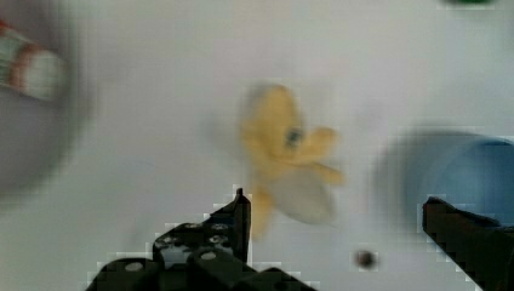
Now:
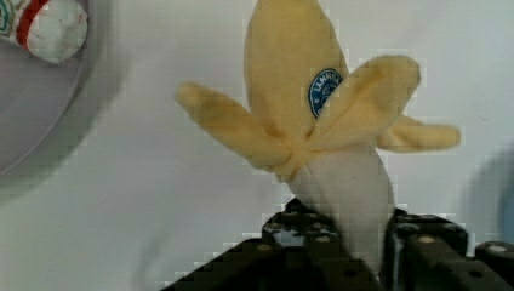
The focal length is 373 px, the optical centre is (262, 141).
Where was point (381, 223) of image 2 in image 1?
moved
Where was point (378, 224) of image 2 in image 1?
moved
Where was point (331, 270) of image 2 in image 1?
on the gripper
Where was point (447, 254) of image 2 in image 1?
on the gripper
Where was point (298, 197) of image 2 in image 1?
on the gripper
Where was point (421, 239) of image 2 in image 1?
on the gripper
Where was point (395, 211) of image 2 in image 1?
on the gripper
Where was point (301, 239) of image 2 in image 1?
on the gripper
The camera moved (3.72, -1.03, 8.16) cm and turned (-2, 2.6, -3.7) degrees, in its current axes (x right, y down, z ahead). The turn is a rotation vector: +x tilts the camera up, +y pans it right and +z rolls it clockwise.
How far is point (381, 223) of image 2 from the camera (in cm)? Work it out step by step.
Same point in image 1: it moved, so can't triangulate
Depth: about 13.2 cm
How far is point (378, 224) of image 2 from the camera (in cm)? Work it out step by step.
Same point in image 1: it moved, so can't triangulate
Depth: about 13.2 cm
